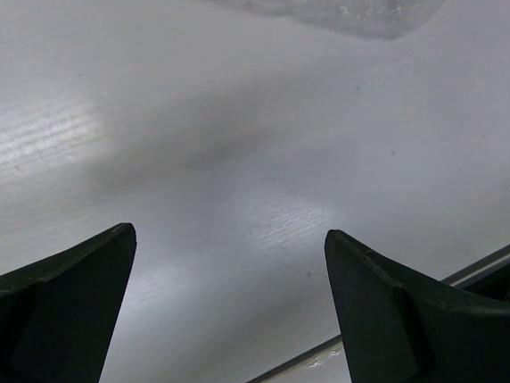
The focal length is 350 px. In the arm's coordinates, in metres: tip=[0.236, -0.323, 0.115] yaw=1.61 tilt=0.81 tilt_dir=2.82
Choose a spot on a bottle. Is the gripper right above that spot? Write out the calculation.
Bottle: pixel (374, 8)
Where the gripper would land: (185, 200)
Error right in the image: about 0.143 m
Error up in the image: about 0.141 m
Image right, in the arm's axes = (cos(yaw), sin(yaw)) = (cos(1.61), sin(1.61)) = (-0.039, 0.999)
Image up, in the arm's axes = (-sin(yaw), cos(yaw)) = (-0.999, -0.039)
Move = error right * image right + error up * image up = 0.143 * (-0.039, 0.999) + 0.141 * (-0.999, -0.039) = (-0.146, 0.137) m
Target = tip + move = (0.236, -0.323) + (-0.146, 0.137) = (0.090, -0.186) m
Length of the move = sqrt((-0.146)^2 + 0.137^2) = 0.200 m
Lined up (within 0.02 m)? 0.200 >= 0.02, so no
